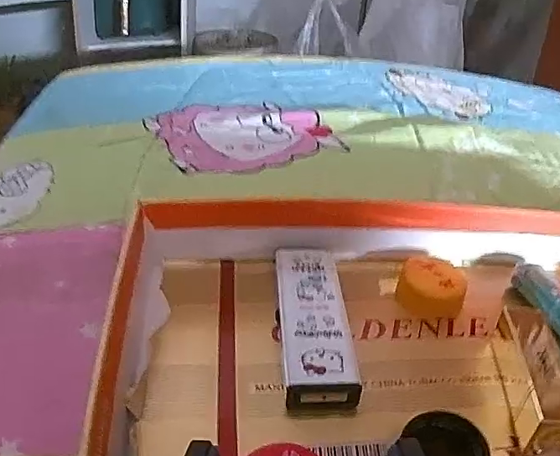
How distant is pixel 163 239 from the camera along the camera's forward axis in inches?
8.54

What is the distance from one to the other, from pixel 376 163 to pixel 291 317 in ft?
0.527

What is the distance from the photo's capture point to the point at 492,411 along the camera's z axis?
16.3 centimetres

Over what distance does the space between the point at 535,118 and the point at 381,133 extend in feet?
0.601

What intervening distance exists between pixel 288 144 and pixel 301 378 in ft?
0.653

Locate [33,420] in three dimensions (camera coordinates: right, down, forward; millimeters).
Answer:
(-88, 64, 157)

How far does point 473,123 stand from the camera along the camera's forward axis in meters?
0.388

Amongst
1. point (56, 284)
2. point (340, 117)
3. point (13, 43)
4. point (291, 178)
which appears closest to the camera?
point (56, 284)

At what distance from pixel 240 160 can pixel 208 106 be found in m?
0.091

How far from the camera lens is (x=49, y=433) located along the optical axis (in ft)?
0.504

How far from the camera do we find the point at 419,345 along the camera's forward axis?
0.191 meters

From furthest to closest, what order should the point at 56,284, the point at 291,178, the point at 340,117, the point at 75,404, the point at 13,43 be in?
the point at 13,43 > the point at 340,117 > the point at 291,178 > the point at 56,284 > the point at 75,404

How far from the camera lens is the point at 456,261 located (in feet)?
0.758

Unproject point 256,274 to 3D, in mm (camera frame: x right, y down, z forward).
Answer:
(-10, 20, 220)

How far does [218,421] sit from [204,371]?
0.075 ft

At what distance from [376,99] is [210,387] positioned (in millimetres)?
301

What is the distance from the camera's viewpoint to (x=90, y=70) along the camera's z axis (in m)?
0.462

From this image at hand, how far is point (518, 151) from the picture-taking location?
35.7cm

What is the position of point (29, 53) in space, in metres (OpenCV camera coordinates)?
(-0.889, -0.658, 1.625)

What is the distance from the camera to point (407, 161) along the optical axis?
320 mm

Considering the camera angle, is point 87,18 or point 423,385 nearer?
point 423,385

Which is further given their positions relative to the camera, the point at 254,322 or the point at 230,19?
the point at 230,19
